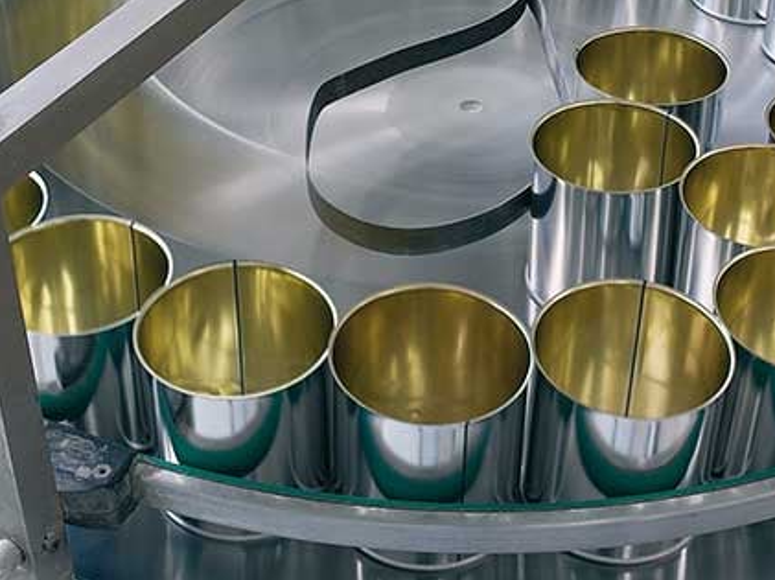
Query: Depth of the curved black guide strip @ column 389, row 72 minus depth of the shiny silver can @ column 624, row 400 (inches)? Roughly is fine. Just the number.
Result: 8
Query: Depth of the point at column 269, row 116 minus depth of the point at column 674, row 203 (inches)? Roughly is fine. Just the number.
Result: 8
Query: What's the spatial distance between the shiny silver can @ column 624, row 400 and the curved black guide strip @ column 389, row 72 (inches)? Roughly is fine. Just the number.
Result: 12
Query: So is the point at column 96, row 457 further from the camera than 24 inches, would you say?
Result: yes
